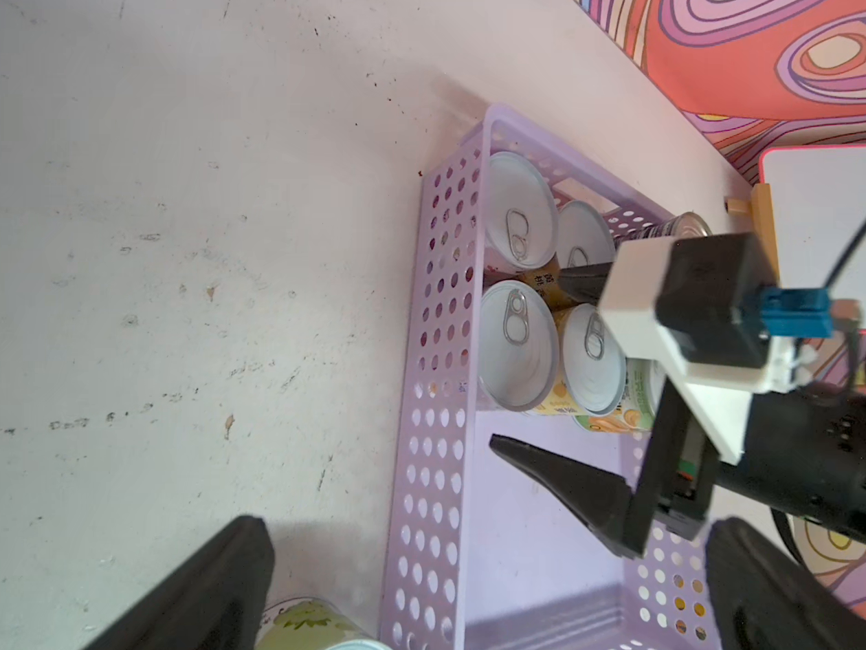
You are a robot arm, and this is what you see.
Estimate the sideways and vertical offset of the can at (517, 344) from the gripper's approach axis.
Move the gripper 1.9 centimeters to the right and 7.2 centimeters down.
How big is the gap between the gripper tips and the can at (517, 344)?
I estimate 19.0 centimeters.
